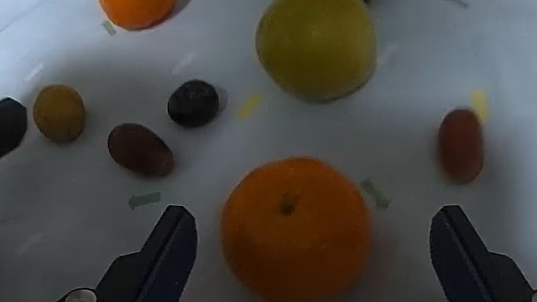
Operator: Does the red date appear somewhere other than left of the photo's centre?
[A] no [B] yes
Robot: [B]
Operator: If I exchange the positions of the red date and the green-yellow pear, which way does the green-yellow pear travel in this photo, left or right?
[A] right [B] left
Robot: [A]
